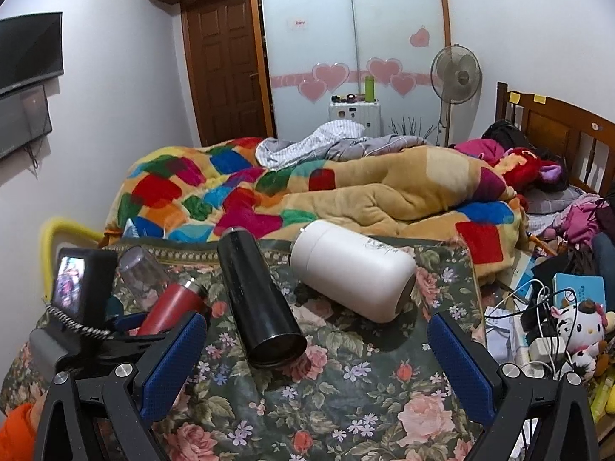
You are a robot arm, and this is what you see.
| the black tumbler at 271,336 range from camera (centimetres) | 21.8 |
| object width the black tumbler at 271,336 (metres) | 0.056 |
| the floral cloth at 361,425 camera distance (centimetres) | 19.4 |
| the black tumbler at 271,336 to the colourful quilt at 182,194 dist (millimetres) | 673 |
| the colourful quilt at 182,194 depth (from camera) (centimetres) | 73.3 |
